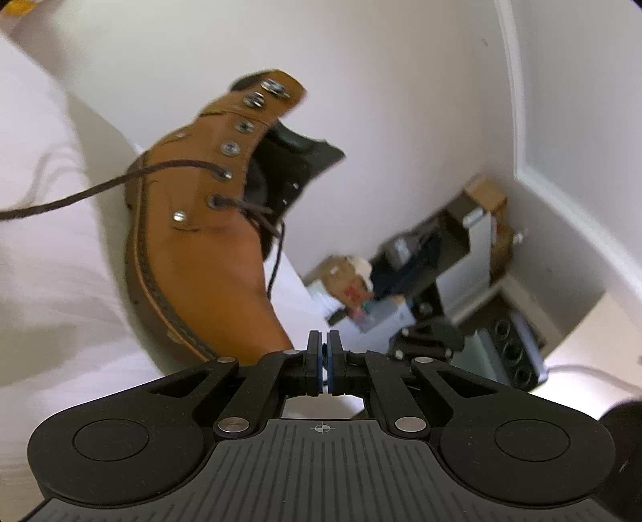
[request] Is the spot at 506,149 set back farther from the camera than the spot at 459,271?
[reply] Nope.
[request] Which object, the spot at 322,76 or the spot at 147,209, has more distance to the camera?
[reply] The spot at 322,76.
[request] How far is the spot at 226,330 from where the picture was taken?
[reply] Roughly 0.18 meters.
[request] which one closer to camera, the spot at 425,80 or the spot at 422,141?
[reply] The spot at 425,80.
